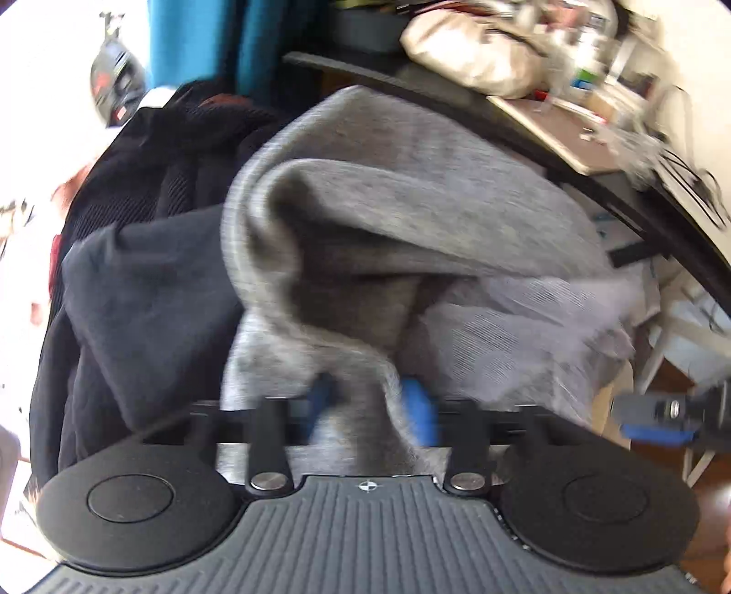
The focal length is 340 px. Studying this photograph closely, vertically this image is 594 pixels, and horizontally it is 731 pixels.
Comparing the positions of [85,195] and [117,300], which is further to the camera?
[85,195]

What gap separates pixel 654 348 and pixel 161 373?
1.21 meters

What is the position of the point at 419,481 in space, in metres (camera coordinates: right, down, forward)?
(0.011, 0.036, 0.061)

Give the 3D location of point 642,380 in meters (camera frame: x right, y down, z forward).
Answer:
(0.868, 0.254, 0.785)

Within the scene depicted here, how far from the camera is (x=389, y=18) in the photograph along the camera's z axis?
0.40 m

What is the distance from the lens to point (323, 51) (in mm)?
414

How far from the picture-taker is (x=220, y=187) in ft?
0.91

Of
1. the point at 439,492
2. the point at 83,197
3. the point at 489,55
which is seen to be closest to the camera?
the point at 439,492

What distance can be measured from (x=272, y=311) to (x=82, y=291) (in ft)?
0.53

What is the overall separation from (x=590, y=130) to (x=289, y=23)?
0.49m

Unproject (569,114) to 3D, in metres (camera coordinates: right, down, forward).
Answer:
(0.340, -0.309, 0.430)

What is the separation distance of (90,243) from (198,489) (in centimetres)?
23.1

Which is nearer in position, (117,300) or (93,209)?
(117,300)

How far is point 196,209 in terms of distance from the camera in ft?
0.88

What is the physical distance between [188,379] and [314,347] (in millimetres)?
72

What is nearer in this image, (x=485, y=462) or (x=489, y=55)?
(x=485, y=462)

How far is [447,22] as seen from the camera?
1.169 feet

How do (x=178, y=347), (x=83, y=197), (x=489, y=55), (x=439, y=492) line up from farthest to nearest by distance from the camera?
(x=489, y=55), (x=83, y=197), (x=178, y=347), (x=439, y=492)

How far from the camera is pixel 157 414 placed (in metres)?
0.14

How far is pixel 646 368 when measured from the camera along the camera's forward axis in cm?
78.6

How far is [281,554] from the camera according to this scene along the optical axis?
41mm

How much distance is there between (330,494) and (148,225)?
229 mm

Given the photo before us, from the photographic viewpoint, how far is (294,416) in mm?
89
